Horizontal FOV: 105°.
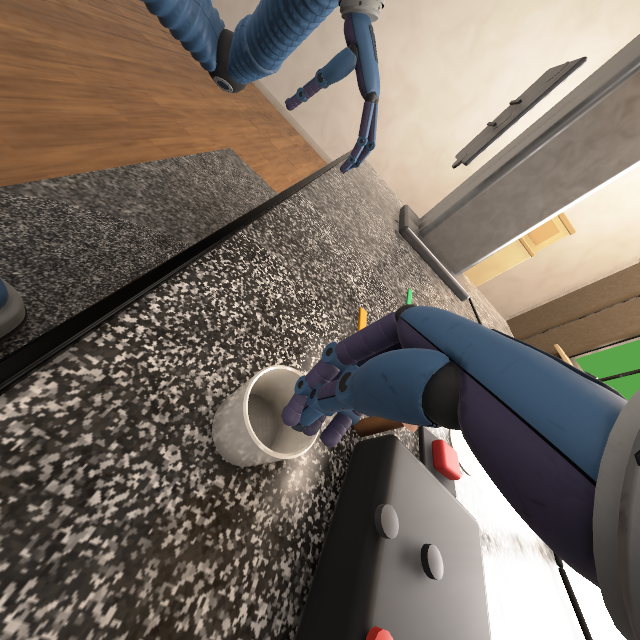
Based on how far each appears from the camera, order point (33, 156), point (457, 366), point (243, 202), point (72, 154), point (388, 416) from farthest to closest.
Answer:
point (243, 202)
point (72, 154)
point (33, 156)
point (388, 416)
point (457, 366)

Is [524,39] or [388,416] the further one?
[524,39]

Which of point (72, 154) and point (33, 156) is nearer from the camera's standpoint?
point (33, 156)

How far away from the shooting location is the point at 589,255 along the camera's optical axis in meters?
3.779

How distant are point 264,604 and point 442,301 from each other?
3.621 ft

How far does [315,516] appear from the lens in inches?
11.18

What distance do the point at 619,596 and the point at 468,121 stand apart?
4.563m

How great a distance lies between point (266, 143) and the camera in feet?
9.224

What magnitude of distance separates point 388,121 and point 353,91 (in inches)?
24.07

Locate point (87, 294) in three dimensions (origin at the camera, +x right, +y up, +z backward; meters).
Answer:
(-0.924, 0.101, -0.967)

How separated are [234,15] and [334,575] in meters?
5.255

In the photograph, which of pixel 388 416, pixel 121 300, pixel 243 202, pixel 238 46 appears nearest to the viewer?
pixel 388 416

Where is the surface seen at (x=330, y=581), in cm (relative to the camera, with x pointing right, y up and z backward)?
(1.0, -24.5, -22.8)

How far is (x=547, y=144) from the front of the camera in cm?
92.5

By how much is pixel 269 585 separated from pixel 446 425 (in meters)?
0.275

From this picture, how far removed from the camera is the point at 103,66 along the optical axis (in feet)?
5.571

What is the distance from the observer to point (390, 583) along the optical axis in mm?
218

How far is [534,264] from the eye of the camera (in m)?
4.056

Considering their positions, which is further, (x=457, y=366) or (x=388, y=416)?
(x=388, y=416)

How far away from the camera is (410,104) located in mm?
3257

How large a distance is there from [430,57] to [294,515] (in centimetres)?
454.9

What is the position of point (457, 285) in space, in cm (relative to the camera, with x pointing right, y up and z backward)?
(71.9, 18.0, -127.4)

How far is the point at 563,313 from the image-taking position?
3816 millimetres
